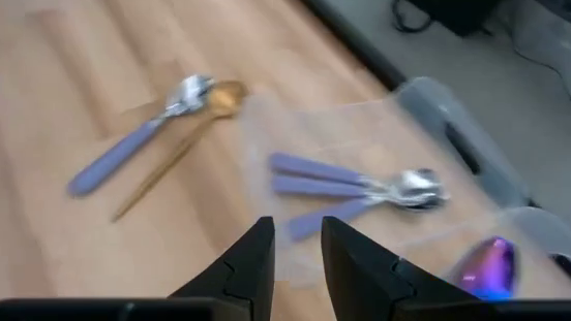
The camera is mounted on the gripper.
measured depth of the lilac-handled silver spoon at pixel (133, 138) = 29.0cm
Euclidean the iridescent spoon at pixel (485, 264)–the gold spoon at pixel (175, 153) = 26.8cm
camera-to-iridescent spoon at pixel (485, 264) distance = 25.6cm
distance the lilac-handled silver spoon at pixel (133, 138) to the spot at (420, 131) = 30.3cm
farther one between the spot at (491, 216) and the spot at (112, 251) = the spot at (491, 216)
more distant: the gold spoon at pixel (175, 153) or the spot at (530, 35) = the spot at (530, 35)
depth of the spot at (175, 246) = 25.1cm
